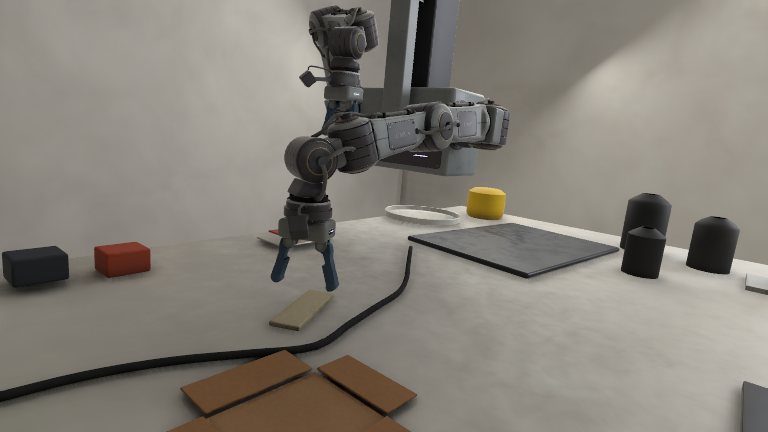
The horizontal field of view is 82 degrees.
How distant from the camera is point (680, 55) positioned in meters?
2.224

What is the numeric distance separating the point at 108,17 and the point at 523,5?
2.222 m

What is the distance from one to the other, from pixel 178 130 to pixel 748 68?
2.662 meters

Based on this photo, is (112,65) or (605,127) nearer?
(112,65)

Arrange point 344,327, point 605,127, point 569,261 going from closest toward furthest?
point 344,327, point 569,261, point 605,127

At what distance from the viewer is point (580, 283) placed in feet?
3.080

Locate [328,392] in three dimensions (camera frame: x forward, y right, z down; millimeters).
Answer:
(462, -58, 185)

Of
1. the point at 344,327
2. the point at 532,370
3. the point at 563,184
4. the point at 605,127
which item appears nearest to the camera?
the point at 532,370

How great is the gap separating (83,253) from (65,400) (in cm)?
168.2

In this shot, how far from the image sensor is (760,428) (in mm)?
454

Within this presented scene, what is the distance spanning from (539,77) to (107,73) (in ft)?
7.408

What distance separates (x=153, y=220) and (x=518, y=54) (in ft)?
7.445

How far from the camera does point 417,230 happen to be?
132.3cm

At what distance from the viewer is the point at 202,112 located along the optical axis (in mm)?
2093

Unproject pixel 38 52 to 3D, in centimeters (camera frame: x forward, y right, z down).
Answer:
(158.7, -124.2, -58.8)

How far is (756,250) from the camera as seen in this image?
2.100m

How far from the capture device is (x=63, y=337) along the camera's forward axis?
0.531 m

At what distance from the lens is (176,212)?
6.841 ft

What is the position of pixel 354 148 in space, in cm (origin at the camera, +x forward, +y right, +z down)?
(62.5, -4.2, -9.6)

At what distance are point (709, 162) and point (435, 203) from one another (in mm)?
1625

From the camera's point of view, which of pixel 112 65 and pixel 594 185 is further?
pixel 594 185

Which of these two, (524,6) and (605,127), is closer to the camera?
(605,127)

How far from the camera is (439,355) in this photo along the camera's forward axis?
22.48 inches
